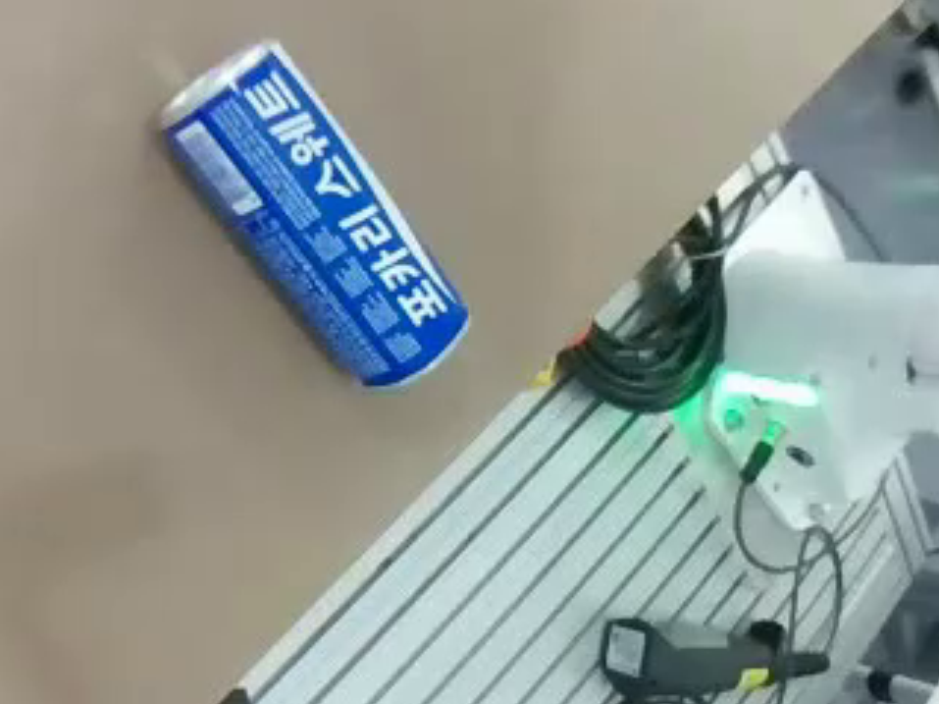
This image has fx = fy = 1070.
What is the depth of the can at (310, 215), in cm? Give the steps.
True span ≈ 14.0 cm
Opposite edges: (204, 74), (429, 373)
Apparent span = √((429 − 204)² + (373 − 74)²) = 374 px
Depth = focal length × true span / apparent span = 1070 × 14.0 / 374 = 40.1 cm
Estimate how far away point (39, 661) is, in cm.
38.9
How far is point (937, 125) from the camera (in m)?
2.41
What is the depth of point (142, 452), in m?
0.40
